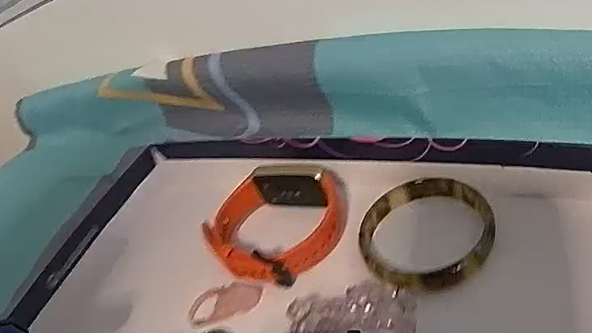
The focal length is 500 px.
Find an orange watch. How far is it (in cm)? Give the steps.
Position in the image: (274, 185)
Edge pixels: (231, 273), (330, 173)
Span in pixels = √((330 - 231)² + (273 - 173)²) = 141 px
Real span ≈ 6.7 cm
Depth = focal length × real span / span in pixels = 500 × 6.7 / 141 = 23.8 cm
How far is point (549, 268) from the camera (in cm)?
17.9
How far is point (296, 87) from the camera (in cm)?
32.4
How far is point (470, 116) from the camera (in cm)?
26.7
